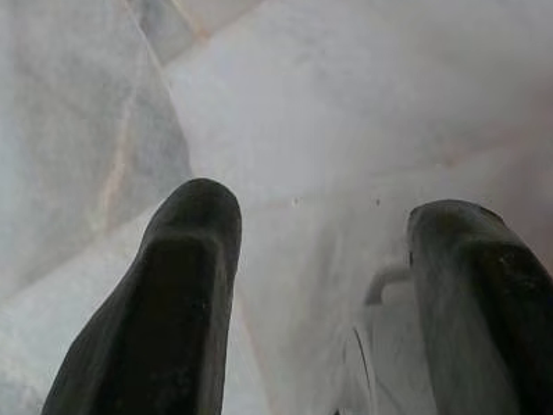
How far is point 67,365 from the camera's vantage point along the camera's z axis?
0.065 m

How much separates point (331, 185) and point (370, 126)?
0.248 ft

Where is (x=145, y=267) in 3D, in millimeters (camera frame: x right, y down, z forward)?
(-16, 7, 72)

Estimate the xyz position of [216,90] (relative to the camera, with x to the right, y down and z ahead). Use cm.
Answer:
(-6.4, -12.4, 60.2)

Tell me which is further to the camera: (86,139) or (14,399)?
(86,139)

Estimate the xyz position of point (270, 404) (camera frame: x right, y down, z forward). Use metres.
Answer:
(-0.006, 0.182, 0.530)

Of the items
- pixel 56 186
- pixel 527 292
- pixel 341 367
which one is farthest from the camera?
pixel 56 186

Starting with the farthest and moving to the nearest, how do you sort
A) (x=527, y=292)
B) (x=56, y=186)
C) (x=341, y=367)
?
(x=56, y=186)
(x=341, y=367)
(x=527, y=292)

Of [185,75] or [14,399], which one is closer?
[14,399]

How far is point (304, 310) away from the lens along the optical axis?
548 millimetres

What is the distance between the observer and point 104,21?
2.041 ft

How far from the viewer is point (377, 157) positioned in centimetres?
58.1

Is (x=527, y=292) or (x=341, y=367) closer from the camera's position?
(x=527, y=292)

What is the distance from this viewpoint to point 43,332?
0.555 m

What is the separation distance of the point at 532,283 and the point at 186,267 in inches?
1.66

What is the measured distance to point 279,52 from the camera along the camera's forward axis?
61.0 cm

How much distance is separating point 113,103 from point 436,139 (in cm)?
34.2

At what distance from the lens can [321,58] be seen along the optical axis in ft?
1.993

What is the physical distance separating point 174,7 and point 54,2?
135 millimetres

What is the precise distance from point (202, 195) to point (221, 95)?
52.0cm

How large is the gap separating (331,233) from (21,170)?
32.5 cm

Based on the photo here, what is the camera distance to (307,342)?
541 mm

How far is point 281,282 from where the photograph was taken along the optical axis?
1.821 ft
